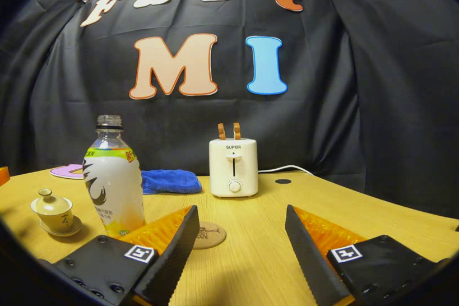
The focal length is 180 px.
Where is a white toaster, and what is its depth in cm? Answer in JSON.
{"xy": [232, 152], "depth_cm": 44.7}
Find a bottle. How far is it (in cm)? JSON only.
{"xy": [110, 165], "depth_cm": 12.1}
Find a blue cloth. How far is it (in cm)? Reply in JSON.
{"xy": [160, 180], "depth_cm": 47.3}
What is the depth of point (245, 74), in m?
0.71
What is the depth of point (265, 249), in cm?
21.5
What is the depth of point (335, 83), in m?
0.75
